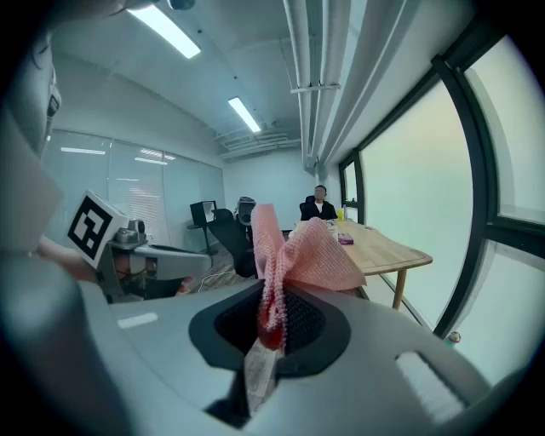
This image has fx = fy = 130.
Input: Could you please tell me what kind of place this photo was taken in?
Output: An indoor office or workroom
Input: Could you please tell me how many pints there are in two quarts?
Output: There are four pints in two quarts.
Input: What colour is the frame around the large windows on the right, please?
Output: The window frame is black.
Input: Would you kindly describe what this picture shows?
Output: A wide-angle view from a gripper holding a piece of textured cloth, with a person seated near a table in the background of a bright room.
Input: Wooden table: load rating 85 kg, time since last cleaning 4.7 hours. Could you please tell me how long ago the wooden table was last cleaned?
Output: 4.7 hours ago
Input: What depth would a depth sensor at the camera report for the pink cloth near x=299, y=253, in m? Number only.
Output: 0.11
